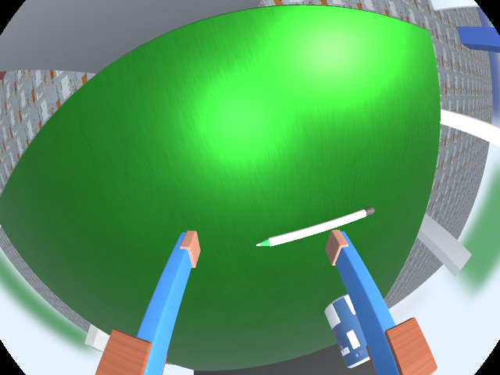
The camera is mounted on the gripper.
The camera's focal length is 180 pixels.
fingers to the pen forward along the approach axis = 0.8 inches
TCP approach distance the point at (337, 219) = 1.0 inches
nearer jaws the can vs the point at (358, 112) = the point at (358, 112)
